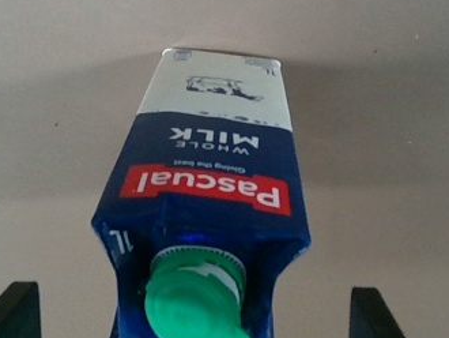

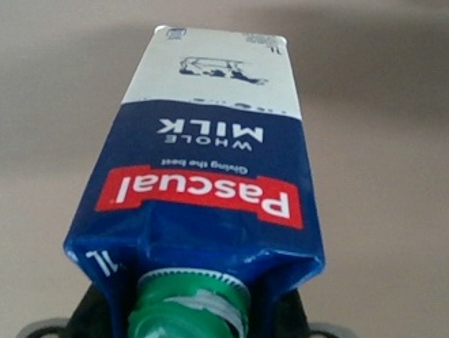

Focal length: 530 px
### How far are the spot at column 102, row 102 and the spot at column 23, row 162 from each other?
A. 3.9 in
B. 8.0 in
A

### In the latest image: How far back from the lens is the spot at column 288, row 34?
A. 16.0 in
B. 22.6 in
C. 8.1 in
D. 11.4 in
A

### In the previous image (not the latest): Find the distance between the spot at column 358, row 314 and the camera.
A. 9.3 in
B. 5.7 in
B

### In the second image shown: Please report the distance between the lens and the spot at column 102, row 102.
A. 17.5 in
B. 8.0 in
A

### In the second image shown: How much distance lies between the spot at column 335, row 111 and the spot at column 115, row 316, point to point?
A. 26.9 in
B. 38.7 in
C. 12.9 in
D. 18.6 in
C

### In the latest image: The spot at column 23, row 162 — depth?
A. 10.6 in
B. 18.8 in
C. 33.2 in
B

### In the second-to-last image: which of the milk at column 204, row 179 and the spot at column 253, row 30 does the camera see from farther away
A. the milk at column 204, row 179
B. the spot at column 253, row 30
B

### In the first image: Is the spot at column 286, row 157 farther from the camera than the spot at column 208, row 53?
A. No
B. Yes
A

